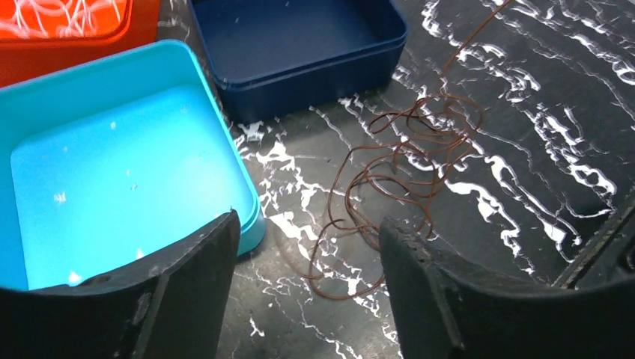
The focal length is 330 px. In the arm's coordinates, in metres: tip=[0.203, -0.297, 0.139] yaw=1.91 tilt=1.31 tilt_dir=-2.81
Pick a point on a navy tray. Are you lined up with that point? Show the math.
Navy tray: at (299, 37)
Spot straight below the gripper: (299, 269)
Gap right in the picture ≈ -0.005 m
Gap up in the picture ≈ 0.251 m
Picture right, in the arm's axes = (cos(yaw), sin(yaw)) = (cos(1.91), sin(1.91)) = (-0.333, 0.943)
Picture up, in the arm's axes = (-sin(yaw), cos(yaw)) = (-0.943, -0.333)
Move = gap right · picture right + gap up · picture up = -0.005 · (-0.333, 0.943) + 0.251 · (-0.943, -0.333) = (-0.235, -0.088) m
Target = tip + move = (0.203, -0.297) + (-0.235, -0.088) = (-0.032, -0.385) m
Length of the move = √((-0.235)² + (-0.088)²) = 0.251 m
Lined up (within 0.02 m)? 0.251 ≥ 0.02, so no
